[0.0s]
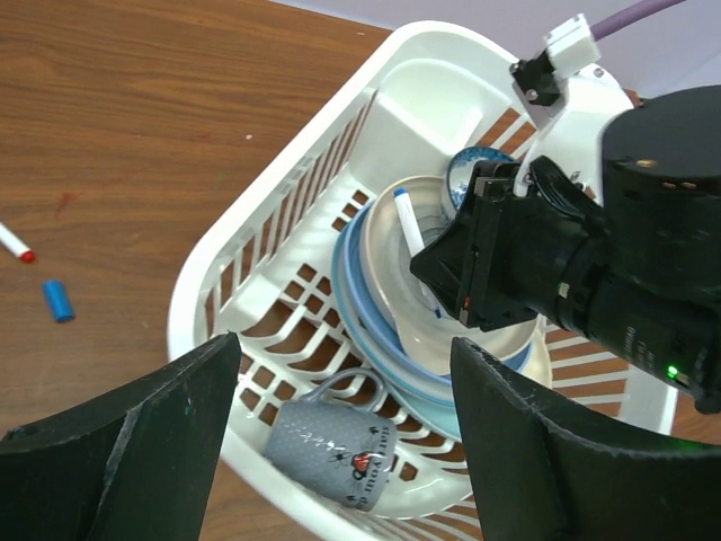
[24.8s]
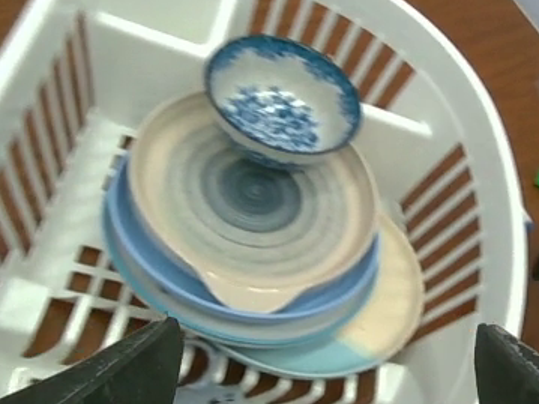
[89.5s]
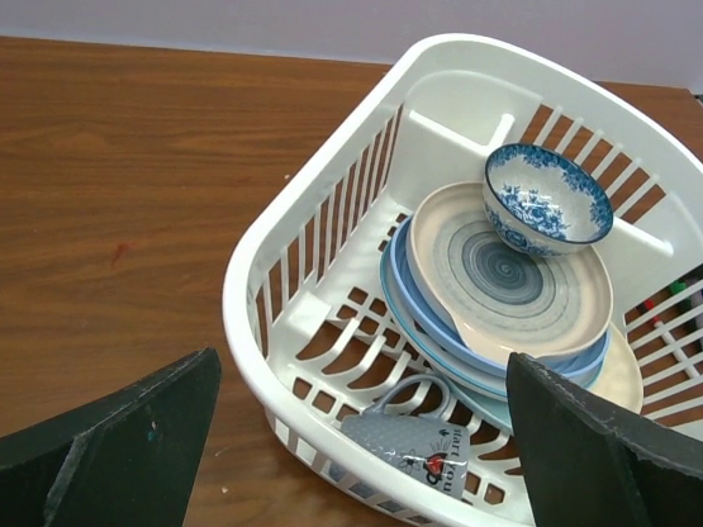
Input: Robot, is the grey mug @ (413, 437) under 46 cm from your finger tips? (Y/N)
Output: Y.
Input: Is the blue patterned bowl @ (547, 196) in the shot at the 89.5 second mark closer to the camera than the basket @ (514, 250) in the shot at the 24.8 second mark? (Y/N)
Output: N.
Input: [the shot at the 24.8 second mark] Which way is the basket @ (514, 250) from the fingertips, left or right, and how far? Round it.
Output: 11 cm to the right.
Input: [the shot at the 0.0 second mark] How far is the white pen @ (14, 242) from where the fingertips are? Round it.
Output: 32 cm.
